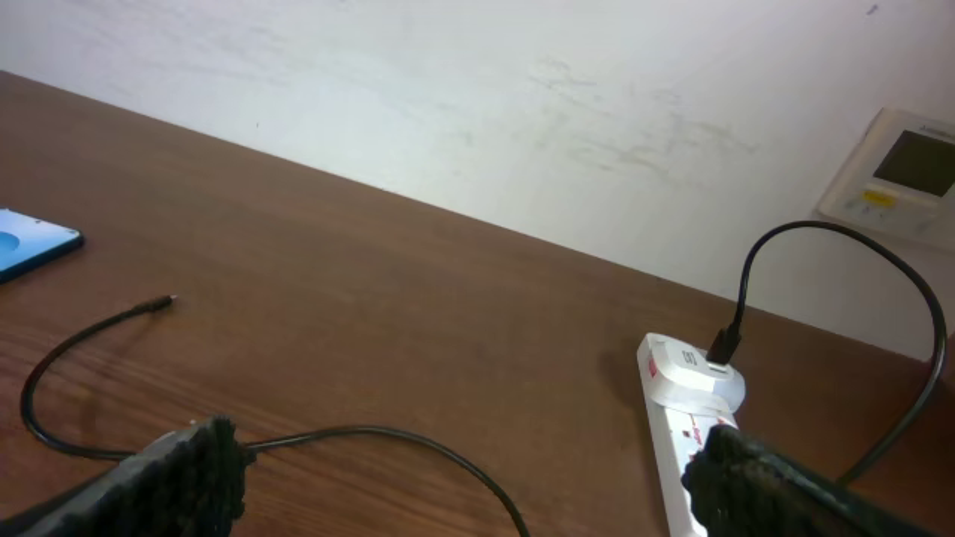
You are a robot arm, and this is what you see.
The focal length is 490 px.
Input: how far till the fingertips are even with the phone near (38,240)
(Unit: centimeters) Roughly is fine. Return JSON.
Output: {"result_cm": 26}
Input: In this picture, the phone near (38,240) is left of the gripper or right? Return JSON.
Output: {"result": "left"}
